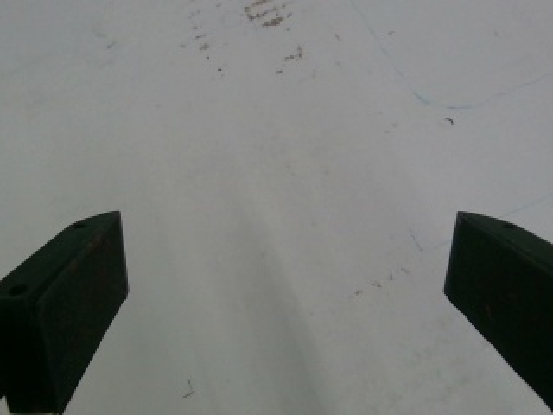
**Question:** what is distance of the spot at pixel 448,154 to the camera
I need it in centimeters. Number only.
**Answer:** 24.8

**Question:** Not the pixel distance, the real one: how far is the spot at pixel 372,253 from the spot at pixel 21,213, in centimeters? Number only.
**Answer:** 21.4

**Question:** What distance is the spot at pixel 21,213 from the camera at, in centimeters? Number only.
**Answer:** 21.9

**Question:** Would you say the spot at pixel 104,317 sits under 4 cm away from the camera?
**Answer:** nope

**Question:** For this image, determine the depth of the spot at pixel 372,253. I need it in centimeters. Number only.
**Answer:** 22.4

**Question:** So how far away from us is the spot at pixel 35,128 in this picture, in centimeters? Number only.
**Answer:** 23.8

